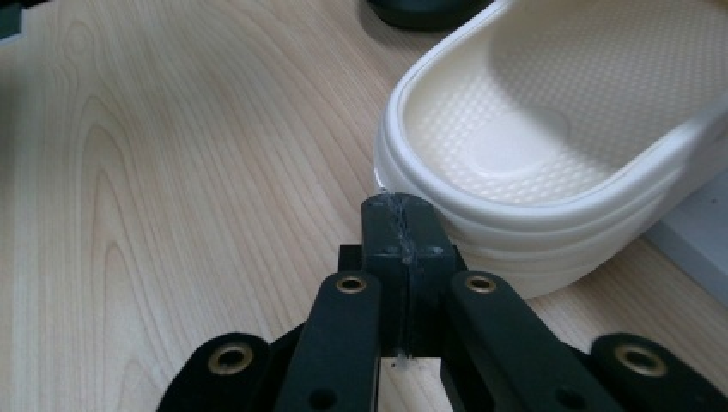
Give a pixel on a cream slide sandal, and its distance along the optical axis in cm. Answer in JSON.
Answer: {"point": [550, 136], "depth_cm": 12.7}
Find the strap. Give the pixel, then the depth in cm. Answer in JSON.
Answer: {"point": null, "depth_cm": null}
